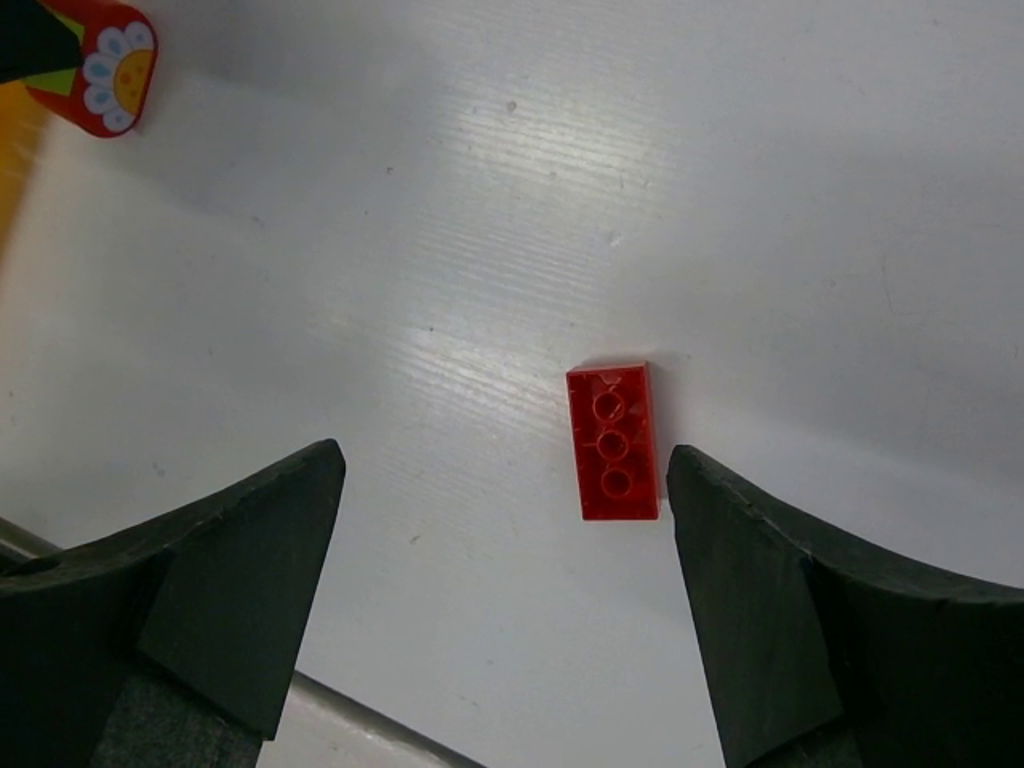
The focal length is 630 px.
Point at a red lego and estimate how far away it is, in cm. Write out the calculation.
Pixel: (610, 399)
Endpoints: (607, 367), (620, 519)
Span in pixels = √((620 - 607)² + (519 - 367)²) = 153 px
True span ≈ 6.4 cm
Depth = focal length · true span / span in pixels = 630 · 6.4 / 153 = 26.4 cm
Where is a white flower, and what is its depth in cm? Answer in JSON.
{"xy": [119, 68], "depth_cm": 30.0}
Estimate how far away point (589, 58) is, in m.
0.254
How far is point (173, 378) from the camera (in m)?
0.346
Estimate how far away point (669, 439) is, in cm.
27.1
